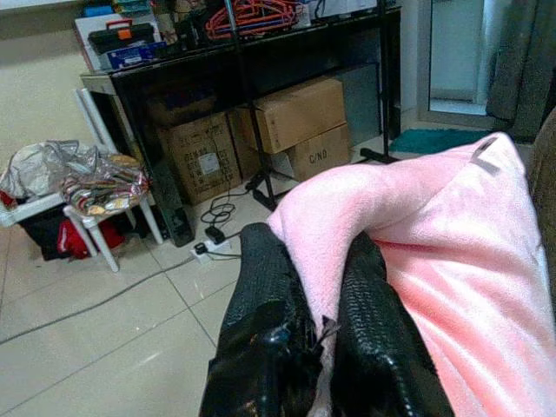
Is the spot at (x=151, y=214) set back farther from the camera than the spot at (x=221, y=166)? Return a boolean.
False
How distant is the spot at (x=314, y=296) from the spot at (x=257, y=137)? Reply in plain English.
About 134.3 cm, straight-line.
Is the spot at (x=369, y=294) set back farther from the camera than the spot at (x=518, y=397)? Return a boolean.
False
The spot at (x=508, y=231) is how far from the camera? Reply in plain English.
Around 11.9 cm.
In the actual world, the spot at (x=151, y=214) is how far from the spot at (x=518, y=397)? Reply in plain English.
Just about 141.9 cm.
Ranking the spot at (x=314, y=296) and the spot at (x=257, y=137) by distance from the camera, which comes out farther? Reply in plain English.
The spot at (x=257, y=137).
